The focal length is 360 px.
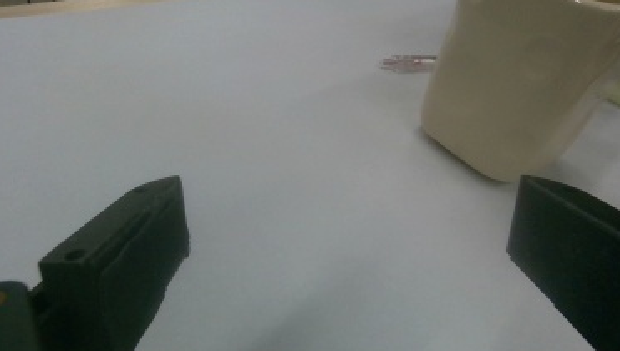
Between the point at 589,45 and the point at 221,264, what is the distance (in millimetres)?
190

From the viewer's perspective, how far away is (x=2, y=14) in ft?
1.22

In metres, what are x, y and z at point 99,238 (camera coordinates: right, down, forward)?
(-0.038, 0.011, 0.066)

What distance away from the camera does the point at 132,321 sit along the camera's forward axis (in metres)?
0.07

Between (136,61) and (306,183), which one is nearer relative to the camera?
(306,183)

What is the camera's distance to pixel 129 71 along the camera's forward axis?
28.0 centimetres

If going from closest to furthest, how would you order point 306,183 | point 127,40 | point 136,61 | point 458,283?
1. point 458,283
2. point 306,183
3. point 136,61
4. point 127,40

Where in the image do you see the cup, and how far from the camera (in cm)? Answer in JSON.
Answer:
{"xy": [533, 69], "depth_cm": 17.1}

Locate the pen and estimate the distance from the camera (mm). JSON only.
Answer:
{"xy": [410, 62], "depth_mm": 327}

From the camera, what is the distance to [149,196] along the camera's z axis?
0.08 m

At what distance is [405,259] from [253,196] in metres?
0.09

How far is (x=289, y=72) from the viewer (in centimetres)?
30.2

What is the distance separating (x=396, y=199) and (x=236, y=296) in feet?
0.34

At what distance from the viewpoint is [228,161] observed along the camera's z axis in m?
0.22

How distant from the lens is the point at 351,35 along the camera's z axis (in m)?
0.37

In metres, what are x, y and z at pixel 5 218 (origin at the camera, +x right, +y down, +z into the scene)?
(-0.146, 0.020, 0.175)

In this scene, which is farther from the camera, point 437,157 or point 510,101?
point 437,157

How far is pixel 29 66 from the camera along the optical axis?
271 mm

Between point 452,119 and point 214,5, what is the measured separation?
301 mm
